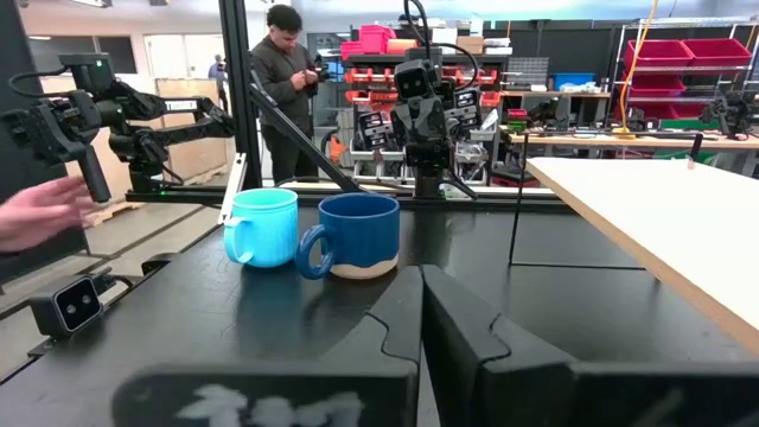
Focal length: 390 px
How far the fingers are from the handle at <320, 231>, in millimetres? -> 353 millimetres.
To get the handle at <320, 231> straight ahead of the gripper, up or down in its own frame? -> Down.
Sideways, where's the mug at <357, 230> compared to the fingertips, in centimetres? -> Left: 4.0 centimetres.
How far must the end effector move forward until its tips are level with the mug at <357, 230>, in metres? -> 0.332 metres.
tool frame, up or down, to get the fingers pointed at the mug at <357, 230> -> Down.
